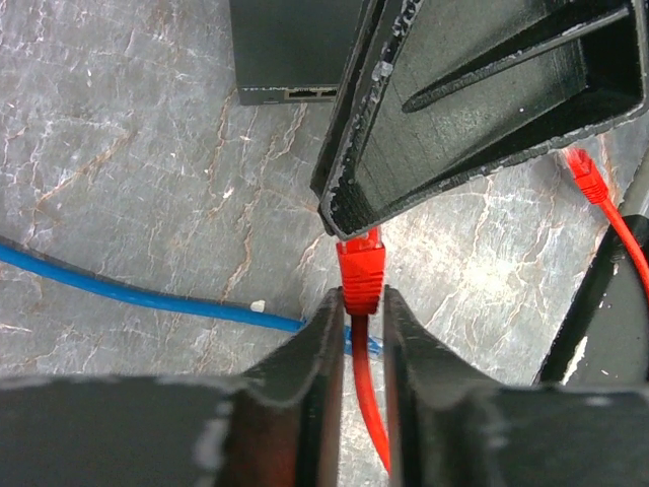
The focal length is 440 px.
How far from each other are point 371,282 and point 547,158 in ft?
0.526

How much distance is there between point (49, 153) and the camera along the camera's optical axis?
204 millimetres

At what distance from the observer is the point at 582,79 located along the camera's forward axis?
10.1 cm

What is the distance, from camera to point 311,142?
21.6 centimetres

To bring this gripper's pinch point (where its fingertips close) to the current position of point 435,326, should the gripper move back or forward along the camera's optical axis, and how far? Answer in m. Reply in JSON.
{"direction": "forward", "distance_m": 0.074}

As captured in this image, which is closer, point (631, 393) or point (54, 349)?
point (631, 393)

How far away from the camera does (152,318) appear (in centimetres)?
20.9

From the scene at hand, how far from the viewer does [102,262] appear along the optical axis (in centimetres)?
20.6

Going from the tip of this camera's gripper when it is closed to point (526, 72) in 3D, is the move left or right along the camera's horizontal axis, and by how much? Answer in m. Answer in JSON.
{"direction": "right", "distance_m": 0.034}

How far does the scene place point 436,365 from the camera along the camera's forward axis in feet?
0.270

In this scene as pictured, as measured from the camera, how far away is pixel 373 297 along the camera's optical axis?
12.9 cm

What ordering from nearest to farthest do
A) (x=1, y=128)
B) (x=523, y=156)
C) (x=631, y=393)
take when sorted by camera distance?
(x=631, y=393), (x=523, y=156), (x=1, y=128)

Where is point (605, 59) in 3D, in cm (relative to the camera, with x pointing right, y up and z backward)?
(6.4, 4.2, -9.3)

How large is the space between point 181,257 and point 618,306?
23.5 cm

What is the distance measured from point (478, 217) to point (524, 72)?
13.3 centimetres

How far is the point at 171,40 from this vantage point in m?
0.209

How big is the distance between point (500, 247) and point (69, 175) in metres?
0.209

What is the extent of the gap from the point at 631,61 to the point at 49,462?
11.5 cm

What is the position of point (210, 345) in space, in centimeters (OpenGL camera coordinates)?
(-5.3, -4.8, -21.1)

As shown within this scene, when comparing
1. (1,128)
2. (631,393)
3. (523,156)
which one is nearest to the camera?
(631,393)

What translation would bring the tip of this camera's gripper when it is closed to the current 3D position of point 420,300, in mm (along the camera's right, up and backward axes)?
(35, -10, -73)

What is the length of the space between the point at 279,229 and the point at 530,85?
13.7 centimetres

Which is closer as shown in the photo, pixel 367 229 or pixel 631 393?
pixel 631 393

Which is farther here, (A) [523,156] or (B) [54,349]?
(B) [54,349]

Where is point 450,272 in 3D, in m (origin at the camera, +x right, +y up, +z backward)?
(0.066, -0.015, -0.224)

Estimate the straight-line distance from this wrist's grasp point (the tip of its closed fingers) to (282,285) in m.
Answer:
0.074

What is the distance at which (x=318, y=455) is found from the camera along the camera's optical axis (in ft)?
0.204
